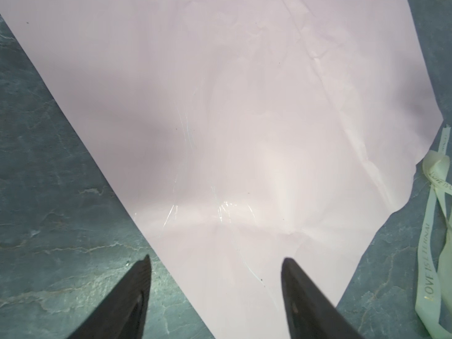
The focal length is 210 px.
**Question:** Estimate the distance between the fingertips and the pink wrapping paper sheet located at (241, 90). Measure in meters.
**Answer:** 0.169

